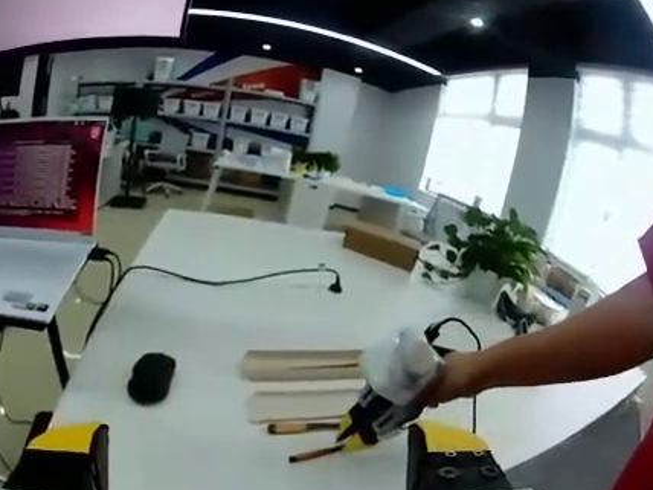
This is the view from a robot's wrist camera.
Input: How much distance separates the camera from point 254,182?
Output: 554.8 centimetres
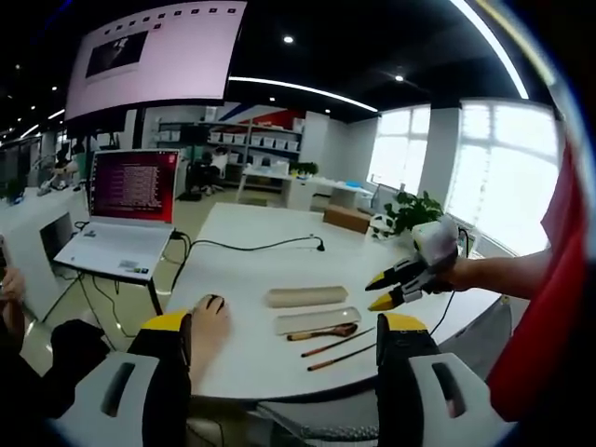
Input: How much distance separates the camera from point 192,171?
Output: 422.8 centimetres
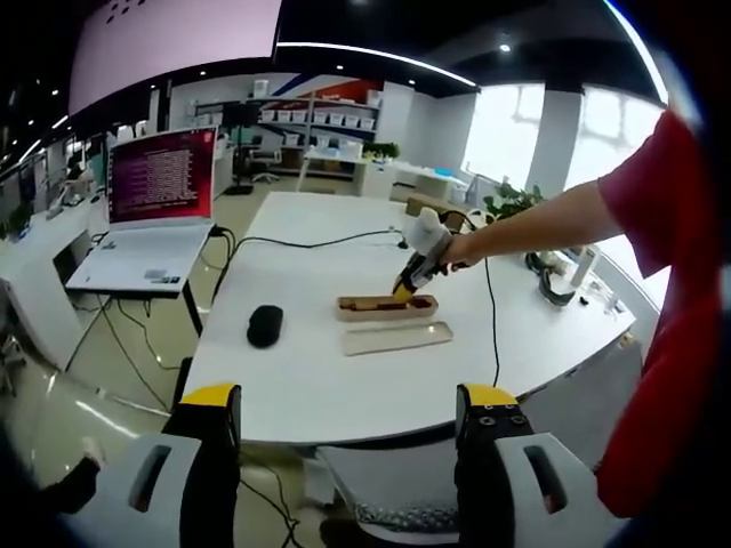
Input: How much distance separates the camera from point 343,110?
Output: 489.7 centimetres
